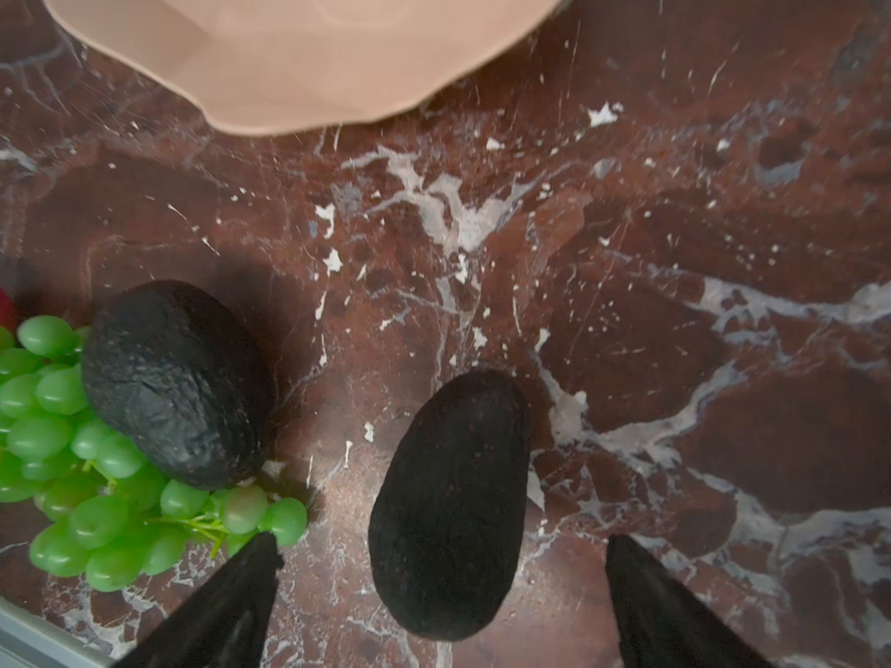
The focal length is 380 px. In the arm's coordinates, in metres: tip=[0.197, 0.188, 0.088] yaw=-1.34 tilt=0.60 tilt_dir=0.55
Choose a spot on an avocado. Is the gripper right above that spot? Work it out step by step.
Avocado: at (448, 509)
Where the gripper would land: (451, 512)
Offset right in the image ≈ -0.001 m
Offset up in the image ≈ 0.001 m
Image right, in the arm's axes = (cos(yaw), sin(yaw)) = (cos(-1.34), sin(-1.34)) = (0.229, -0.973)
Image up, in the arm's axes = (-sin(yaw), cos(yaw)) = (0.973, 0.229)
Move = offset right × image right + offset up × image up = -0.001 × (0.229, -0.973) + 0.001 × (0.973, 0.229) = (0.001, 0.001) m
Goal = tip + move = (0.197, 0.188) + (0.001, 0.001) = (0.198, 0.189) m
Distance to move = √(0.001² + 0.001²) = 0.001 m
Lined up (within 0.02 m)? 0.001 < 0.02, so yes
